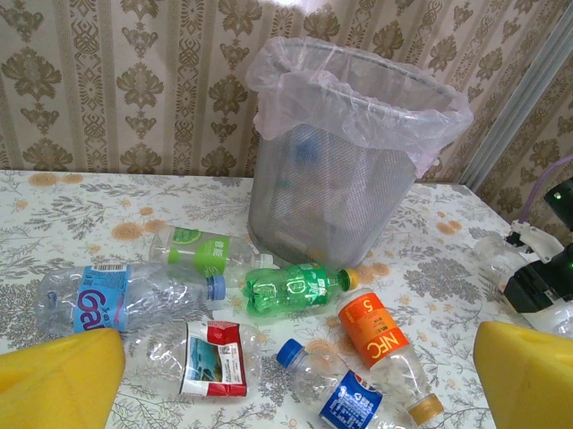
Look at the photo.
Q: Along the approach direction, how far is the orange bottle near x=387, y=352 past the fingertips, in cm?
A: Around 21.9 cm
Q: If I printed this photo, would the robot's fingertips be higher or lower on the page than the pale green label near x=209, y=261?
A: Lower
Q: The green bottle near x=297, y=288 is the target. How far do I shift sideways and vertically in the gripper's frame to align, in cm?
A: Right 0.7 cm, down 20.4 cm
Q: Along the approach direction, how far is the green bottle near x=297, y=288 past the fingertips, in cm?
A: Around 28.7 cm
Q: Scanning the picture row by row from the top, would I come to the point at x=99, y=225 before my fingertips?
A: Yes
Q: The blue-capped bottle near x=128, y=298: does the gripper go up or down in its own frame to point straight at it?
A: Down
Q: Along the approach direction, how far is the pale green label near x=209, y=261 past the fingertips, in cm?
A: Around 30.4 cm
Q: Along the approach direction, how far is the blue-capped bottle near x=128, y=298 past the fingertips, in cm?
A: Around 22.9 cm
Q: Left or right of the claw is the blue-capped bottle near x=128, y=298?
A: Left
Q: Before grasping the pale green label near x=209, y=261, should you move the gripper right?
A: No
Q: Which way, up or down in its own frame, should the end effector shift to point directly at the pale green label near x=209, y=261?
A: Down
